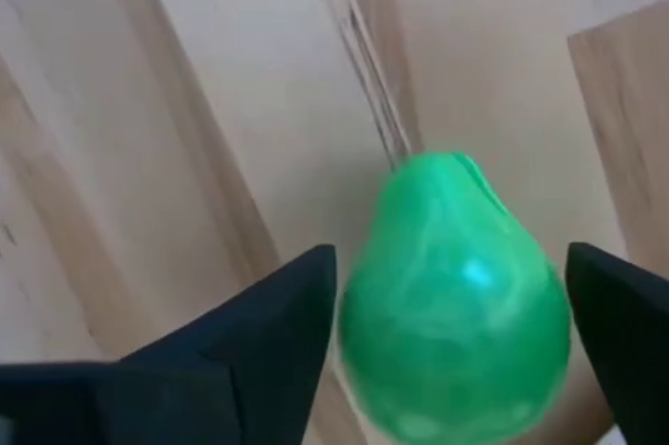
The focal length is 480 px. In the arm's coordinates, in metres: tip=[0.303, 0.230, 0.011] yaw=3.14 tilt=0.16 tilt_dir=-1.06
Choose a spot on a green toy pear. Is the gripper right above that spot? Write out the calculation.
Green toy pear: pixel (456, 306)
Spot straight below the gripper: (453, 263)
Offset right in the picture ≈ 0.000 m
Offset up in the picture ≈ 0.001 m
Picture right, in the arm's axes = (cos(yaw), sin(yaw)) = (cos(3.14), sin(3.14)) = (-1.000, 0.002)
Picture up, in the arm's axes = (-sin(yaw), cos(yaw)) = (-0.002, -1.000)
Move = offset right × picture right + offset up × picture up = 0.000 × (-1.000, 0.002) + 0.001 × (-0.002, -1.000) = (0.000, -0.001) m
Goal = tip + move = (0.303, 0.230) + (0.000, -0.001) = (0.303, 0.229) m
Distance to move = √(0.000² + (-0.001)²) = 0.001 m
Lined up (within 0.02 m)? 0.001 < 0.02, so yes
